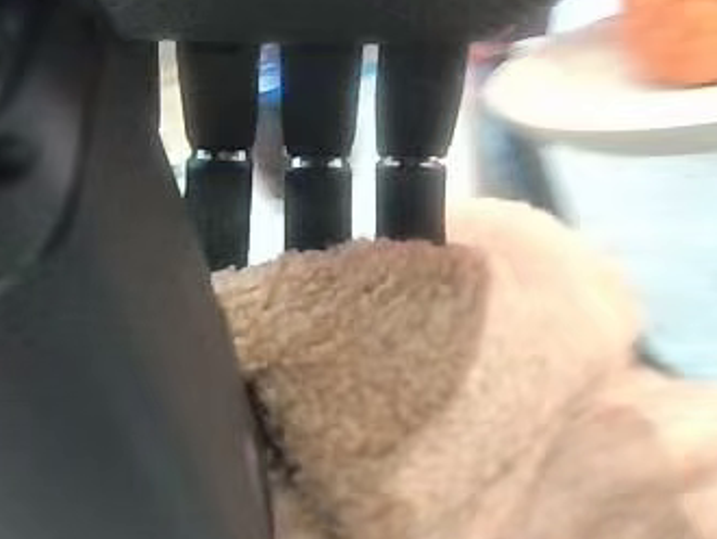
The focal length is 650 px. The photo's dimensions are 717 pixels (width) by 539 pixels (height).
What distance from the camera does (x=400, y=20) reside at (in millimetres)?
71

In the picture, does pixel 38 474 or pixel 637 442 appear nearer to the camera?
pixel 38 474

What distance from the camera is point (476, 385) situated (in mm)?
93

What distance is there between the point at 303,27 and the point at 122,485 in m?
0.050

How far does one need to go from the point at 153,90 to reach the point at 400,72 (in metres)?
0.065

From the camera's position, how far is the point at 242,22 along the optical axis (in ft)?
0.213

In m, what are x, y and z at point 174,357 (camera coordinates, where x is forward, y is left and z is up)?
(0.063, 0.018, -0.008)

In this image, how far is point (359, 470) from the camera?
8.7 centimetres

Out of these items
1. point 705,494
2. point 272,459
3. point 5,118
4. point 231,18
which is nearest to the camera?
point 5,118

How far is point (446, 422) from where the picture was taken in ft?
0.296

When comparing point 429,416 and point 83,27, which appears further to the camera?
point 429,416

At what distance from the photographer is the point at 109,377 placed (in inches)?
2.20

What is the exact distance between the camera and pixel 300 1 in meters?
0.060

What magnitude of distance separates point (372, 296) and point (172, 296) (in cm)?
3.0

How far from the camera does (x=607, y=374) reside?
0.128 metres

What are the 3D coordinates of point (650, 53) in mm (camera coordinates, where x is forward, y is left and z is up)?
(331, -138, 105)

